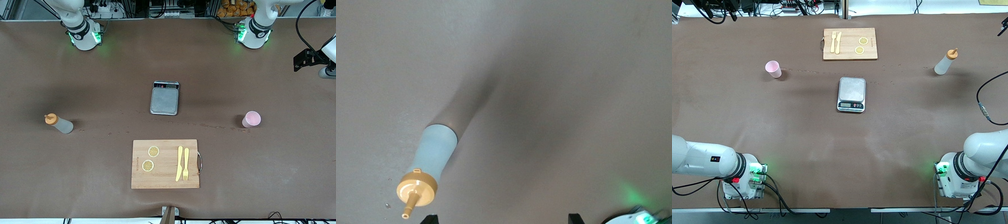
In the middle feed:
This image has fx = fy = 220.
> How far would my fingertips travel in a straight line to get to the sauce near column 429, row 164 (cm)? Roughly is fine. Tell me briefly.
Looks like 23 centimeters.
